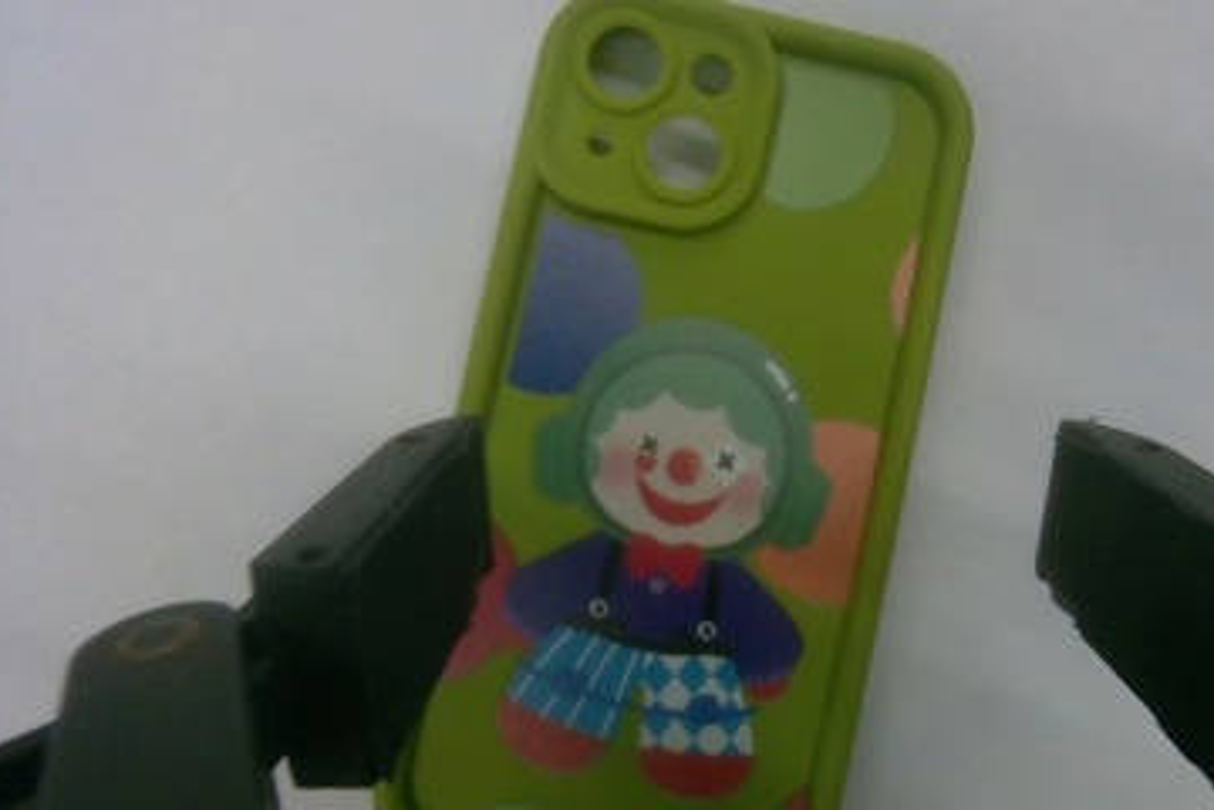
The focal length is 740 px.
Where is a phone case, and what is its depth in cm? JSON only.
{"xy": [706, 332], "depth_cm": 12.6}
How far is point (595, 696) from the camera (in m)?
0.12
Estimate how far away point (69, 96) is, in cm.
13.7
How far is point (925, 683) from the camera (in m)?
0.13
